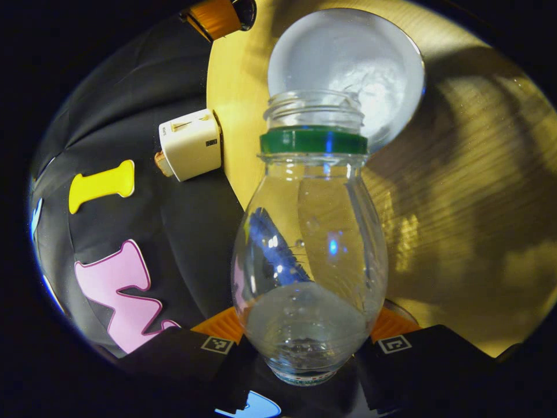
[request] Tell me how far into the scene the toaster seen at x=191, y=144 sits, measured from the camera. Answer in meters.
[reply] 0.395 m.
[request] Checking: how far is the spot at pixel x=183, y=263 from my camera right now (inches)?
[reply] 15.8 in.
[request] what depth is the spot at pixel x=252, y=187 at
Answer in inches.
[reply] 16.0 in.
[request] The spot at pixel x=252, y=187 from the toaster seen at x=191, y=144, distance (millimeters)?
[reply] 199 mm.
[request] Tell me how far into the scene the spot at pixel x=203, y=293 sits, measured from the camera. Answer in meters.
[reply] 0.377 m.
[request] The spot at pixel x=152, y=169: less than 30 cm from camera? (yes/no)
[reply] No.
